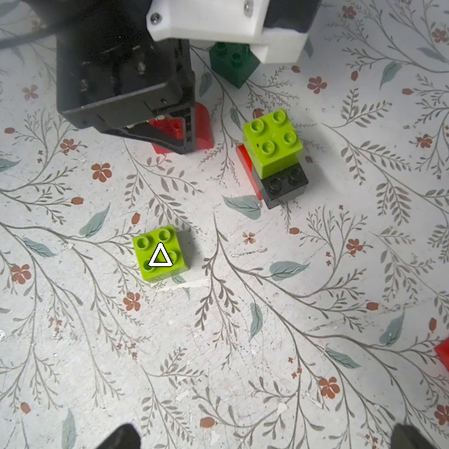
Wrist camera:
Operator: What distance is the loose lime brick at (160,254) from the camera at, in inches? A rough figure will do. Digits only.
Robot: 9
